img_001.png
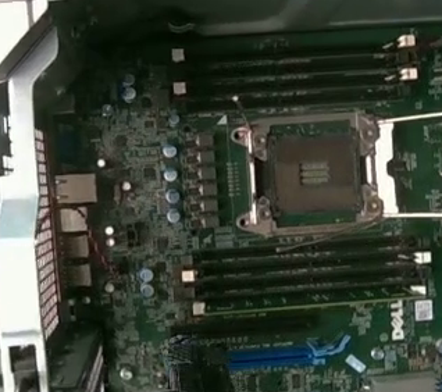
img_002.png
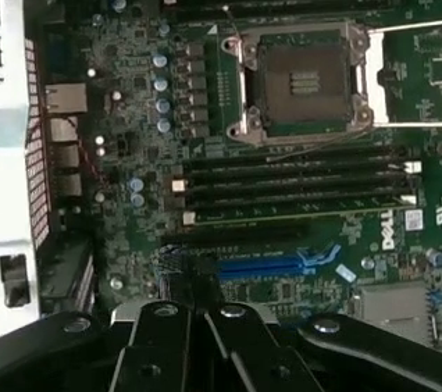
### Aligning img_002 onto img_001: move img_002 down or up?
Down.

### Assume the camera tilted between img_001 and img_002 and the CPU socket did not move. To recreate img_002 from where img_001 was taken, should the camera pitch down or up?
Down.

